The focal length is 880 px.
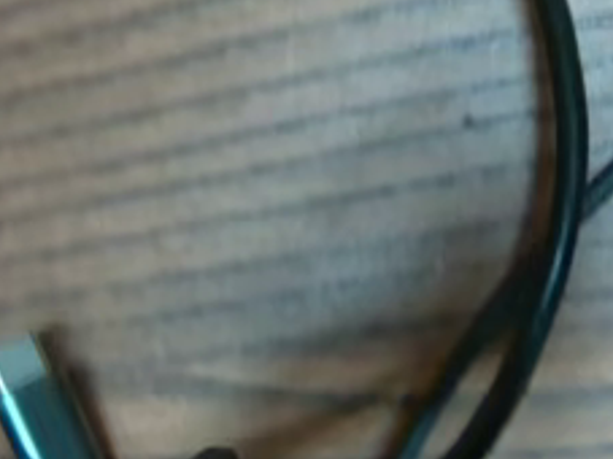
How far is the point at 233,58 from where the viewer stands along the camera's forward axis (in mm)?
151

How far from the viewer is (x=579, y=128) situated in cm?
13.3

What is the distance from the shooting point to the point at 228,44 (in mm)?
152

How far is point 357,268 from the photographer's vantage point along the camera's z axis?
146 mm

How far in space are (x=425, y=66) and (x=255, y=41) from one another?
29 mm

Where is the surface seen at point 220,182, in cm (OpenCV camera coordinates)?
(-1.4, -0.8, 15.1)

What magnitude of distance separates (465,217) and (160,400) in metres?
0.059

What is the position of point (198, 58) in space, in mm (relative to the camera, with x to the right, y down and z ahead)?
(-18, -29, 153)

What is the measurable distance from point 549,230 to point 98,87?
0.262 feet

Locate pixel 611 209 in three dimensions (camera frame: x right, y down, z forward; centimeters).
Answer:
(5.0, -0.3, 13.8)

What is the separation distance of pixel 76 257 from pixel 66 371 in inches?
0.75

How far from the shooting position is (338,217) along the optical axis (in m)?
0.147

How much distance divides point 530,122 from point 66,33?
0.265 ft

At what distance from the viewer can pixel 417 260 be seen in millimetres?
144

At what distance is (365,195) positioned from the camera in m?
0.146

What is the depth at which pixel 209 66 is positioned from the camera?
0.499 feet

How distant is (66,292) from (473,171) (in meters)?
0.072

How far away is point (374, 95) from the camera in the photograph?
0.146 metres
